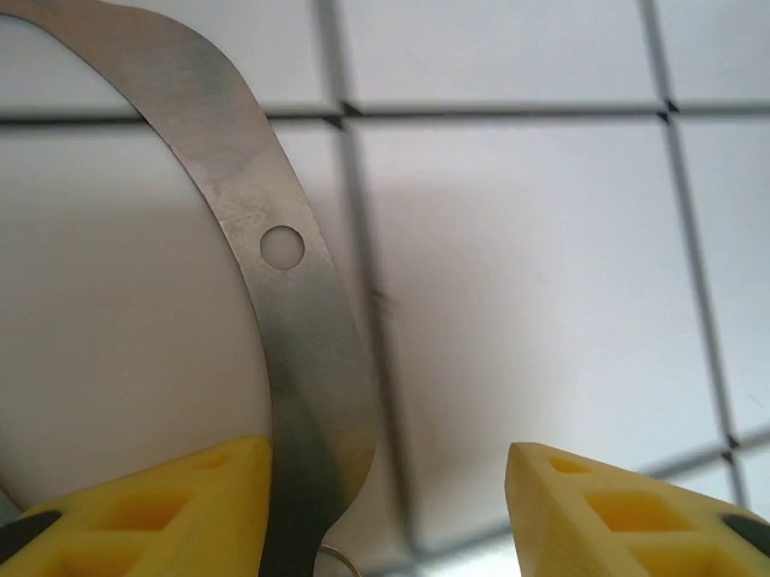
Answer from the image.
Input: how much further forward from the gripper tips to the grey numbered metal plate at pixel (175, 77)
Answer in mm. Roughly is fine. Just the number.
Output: 35
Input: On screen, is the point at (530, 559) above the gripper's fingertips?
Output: no
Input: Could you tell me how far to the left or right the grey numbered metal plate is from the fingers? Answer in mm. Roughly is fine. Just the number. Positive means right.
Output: -43
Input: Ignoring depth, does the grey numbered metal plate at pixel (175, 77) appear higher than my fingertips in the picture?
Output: yes
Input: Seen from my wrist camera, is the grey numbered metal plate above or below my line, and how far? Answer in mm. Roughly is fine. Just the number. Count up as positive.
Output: 69
